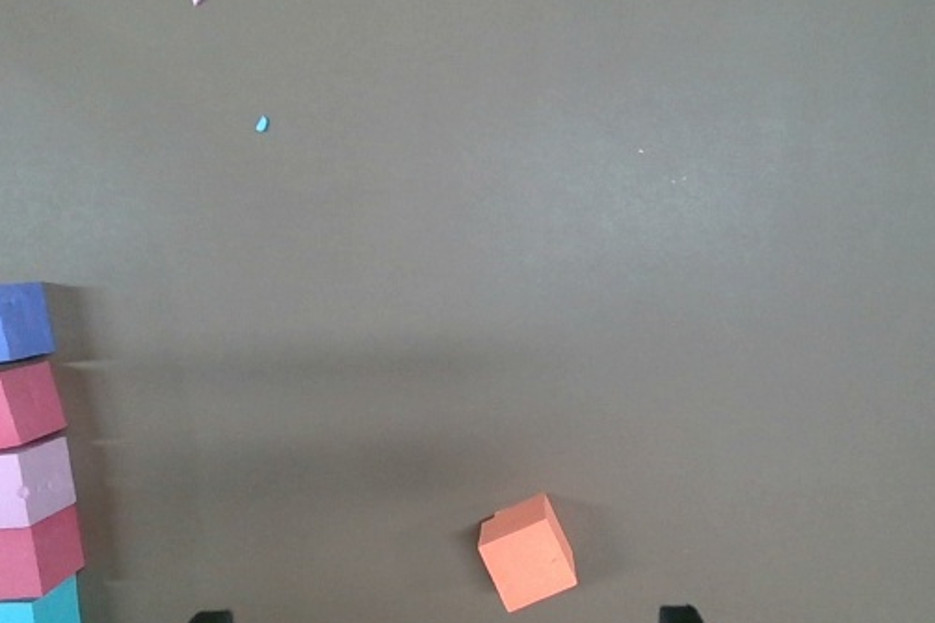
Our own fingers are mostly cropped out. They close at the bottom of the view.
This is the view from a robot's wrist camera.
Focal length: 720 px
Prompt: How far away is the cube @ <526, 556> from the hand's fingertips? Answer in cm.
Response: 40.7 centimetres.

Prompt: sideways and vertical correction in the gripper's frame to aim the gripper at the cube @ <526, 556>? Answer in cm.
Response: 3.7 centimetres to the right, 14.2 centimetres down.

